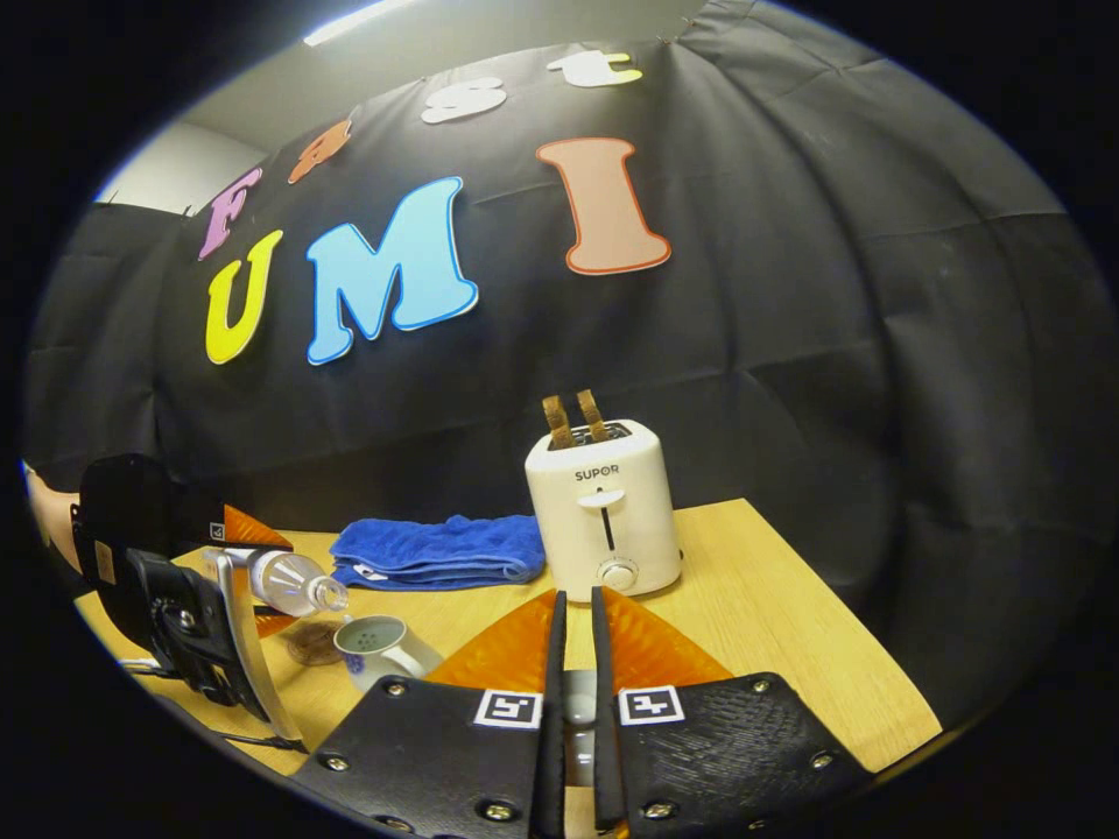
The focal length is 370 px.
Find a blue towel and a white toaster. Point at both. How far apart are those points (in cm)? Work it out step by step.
Blue towel: pixel (393, 555), depth ≈ 43.7 cm
White toaster: pixel (600, 491), depth ≈ 29.1 cm
Offset in the image plane ≈ 30.2 cm
Depth offset = 43.7 - 29.1 = 14.6 cm
Total distance = √(offset in the image plane² + depth offset²) = √(30.2² + 14.6²) = 33.5 cm
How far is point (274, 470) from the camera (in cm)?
57.3
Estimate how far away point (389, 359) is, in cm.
52.7
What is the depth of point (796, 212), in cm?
40.9
